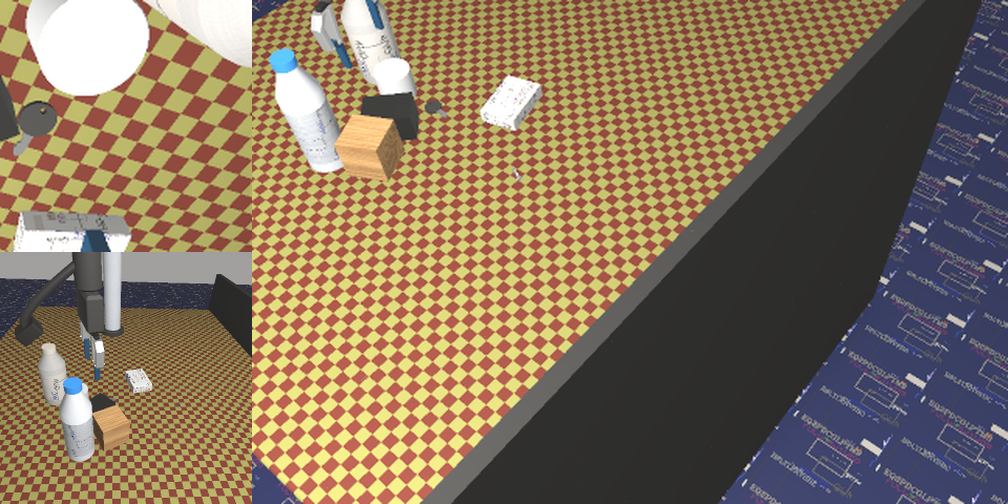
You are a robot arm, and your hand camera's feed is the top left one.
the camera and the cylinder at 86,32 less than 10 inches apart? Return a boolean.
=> True
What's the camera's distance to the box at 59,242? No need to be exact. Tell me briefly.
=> Close to 12 inches.
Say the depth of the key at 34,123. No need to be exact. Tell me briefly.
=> Approximately 10 inches.
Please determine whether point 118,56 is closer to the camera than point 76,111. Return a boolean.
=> True
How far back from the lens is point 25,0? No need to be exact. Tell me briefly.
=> Maybe 9 inches.
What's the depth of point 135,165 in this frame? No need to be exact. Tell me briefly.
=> Its depth is about 12 inches.
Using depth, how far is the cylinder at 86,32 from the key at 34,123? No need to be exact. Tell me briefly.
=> My estimate is 3 inches.
